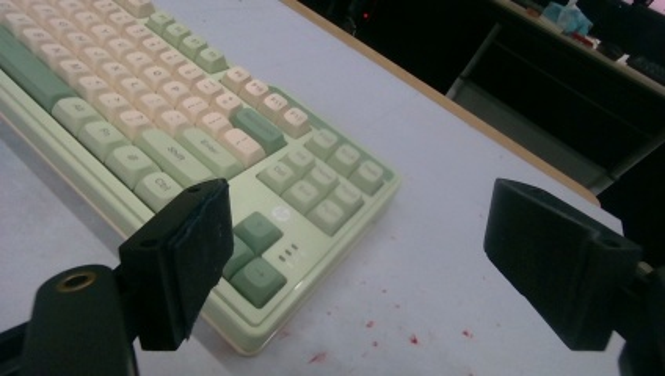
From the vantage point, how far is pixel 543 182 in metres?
0.401

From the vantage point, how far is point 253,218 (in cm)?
17.6

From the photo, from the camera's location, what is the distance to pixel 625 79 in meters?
1.062

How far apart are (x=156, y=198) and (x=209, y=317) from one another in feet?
0.205

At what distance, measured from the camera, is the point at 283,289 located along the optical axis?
16.2 centimetres

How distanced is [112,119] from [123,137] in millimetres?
19

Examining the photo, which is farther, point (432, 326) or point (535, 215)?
point (432, 326)

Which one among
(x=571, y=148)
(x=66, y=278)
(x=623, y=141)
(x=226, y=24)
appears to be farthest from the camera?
(x=571, y=148)

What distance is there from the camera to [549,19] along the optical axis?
108.3 cm

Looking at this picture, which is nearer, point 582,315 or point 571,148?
point 582,315

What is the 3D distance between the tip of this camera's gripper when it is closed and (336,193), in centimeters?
9.1

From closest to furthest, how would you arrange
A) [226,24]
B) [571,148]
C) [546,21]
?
[226,24], [546,21], [571,148]

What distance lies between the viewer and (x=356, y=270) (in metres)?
0.213

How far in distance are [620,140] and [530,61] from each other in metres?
0.476

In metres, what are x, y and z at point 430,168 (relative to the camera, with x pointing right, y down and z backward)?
(0.096, -0.019, -0.330)

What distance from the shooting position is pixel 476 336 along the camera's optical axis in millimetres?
212

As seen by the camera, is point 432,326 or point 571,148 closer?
point 432,326

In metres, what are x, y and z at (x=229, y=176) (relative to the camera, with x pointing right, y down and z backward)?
(-0.058, -0.007, -0.194)

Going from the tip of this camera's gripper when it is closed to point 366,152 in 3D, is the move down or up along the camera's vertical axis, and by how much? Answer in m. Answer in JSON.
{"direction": "up", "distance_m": 0.032}

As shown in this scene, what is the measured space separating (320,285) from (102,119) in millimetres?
154

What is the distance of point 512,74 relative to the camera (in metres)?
1.472

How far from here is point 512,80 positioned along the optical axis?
148.3 cm

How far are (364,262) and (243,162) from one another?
0.099m

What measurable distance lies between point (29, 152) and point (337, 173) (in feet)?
0.578

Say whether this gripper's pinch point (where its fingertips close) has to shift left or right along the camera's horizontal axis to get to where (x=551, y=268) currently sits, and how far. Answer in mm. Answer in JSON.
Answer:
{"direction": "right", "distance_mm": 41}

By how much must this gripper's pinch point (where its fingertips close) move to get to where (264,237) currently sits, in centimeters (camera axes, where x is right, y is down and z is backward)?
(-4.2, 1.8, -5.7)

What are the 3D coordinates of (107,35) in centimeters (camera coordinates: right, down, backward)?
(-15.7, -10.7, -23.7)
